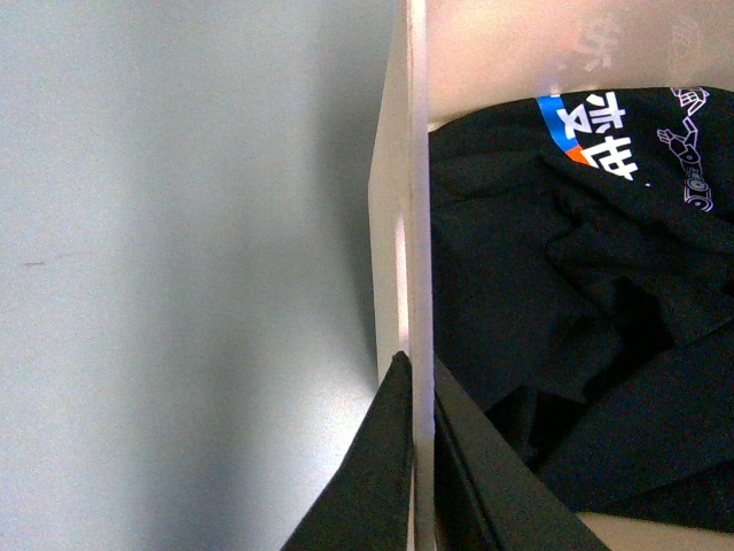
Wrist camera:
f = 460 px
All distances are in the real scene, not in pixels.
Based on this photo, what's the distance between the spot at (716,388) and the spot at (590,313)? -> It comes to 80mm.
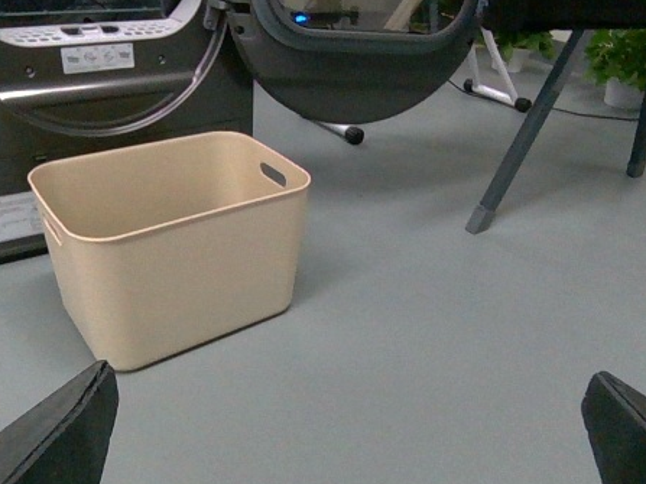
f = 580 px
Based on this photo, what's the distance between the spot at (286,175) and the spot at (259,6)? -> It comes to 312mm.
